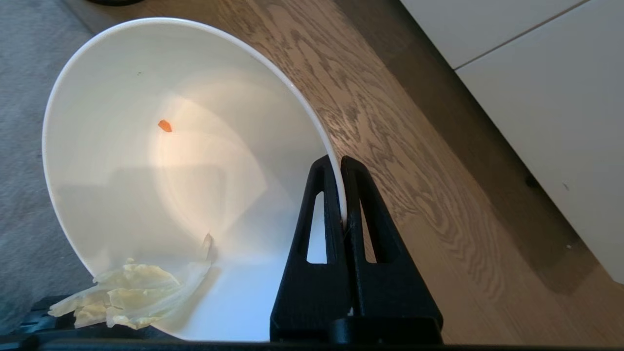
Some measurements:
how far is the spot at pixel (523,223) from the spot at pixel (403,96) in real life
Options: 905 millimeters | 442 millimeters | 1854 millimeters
442 millimeters
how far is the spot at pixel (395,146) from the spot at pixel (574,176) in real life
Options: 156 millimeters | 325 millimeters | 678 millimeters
325 millimeters
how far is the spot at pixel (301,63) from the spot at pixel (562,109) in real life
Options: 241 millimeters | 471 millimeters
471 millimeters
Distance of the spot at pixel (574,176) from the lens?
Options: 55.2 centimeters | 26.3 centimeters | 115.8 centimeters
55.2 centimeters
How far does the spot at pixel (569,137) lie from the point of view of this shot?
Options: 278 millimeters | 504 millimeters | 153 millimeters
504 millimeters
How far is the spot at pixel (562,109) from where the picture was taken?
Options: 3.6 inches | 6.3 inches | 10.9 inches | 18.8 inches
18.8 inches
